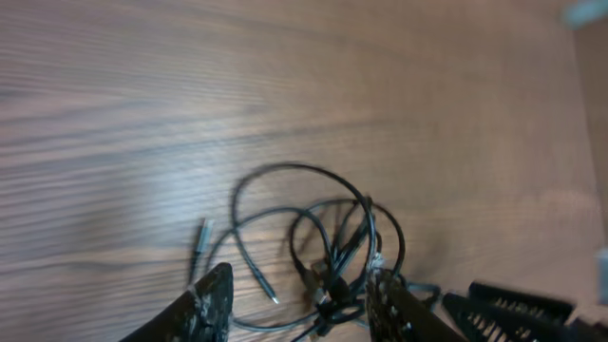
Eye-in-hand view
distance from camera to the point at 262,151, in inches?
About 11.9 inches
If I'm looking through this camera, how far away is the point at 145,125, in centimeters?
About 25.5 centimeters
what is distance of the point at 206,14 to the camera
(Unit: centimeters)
About 29.1 centimeters
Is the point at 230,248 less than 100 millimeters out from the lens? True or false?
False
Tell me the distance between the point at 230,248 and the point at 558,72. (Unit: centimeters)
About 75.2 centimeters
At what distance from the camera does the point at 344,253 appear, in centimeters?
About 32.5 centimeters
